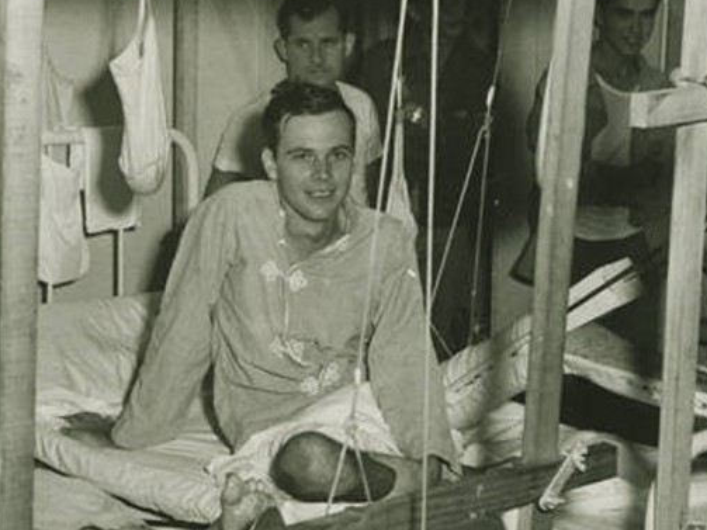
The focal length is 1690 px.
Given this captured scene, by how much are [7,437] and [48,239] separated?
9.17ft

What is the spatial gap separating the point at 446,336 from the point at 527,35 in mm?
1068

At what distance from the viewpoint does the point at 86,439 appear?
3925 mm

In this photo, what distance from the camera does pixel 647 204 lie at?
511 cm

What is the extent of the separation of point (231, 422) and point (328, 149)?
0.67 m

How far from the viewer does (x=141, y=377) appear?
395cm

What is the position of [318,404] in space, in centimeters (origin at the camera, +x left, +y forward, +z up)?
(8, 361, -30)

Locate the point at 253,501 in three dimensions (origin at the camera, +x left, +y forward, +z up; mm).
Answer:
(176, 2970, -418)

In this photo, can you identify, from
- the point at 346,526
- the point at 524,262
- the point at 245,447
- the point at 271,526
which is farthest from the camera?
the point at 524,262

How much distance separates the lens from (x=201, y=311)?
12.9 ft

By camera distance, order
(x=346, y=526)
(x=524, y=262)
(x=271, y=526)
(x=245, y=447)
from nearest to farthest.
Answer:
(x=346, y=526) → (x=271, y=526) → (x=245, y=447) → (x=524, y=262)

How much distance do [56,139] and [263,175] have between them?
663mm

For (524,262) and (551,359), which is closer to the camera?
(551,359)

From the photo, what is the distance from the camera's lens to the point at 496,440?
13.3ft

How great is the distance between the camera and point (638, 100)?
2.52 metres

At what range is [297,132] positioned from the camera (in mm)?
3812

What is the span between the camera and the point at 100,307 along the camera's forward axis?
474 cm

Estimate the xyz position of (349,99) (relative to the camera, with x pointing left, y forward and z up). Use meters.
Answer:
(0.01, 4.93, 0.48)

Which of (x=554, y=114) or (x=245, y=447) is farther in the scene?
(x=245, y=447)

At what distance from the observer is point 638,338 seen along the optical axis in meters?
4.87

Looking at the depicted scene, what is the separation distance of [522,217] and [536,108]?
1.31m

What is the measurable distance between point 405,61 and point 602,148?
4.29ft

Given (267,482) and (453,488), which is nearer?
(453,488)
